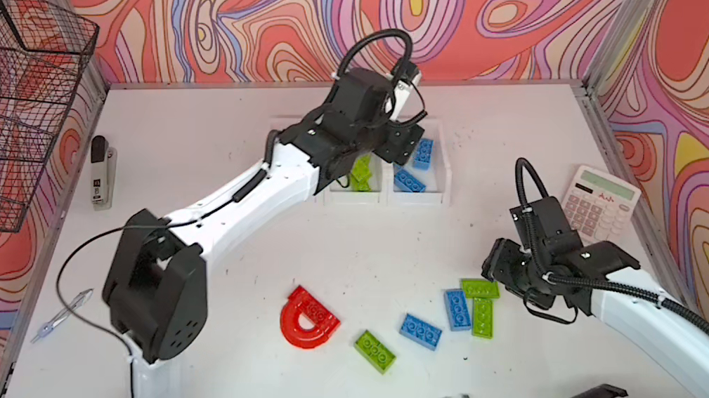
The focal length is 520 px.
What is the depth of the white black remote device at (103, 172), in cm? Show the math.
Edges: (103, 133), (103, 210)
Physical span ≈ 16.1 cm
Span in pixels = 210 − 133 = 77 px
Distance = focal length × physical span ÷ span in pixels = 520 × 16.1 ÷ 77 = 108.7 cm
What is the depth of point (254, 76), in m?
1.267
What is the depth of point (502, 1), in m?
1.125
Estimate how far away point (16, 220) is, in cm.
68.2
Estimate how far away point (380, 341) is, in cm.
84.5
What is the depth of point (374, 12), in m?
1.139
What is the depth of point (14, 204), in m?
0.655
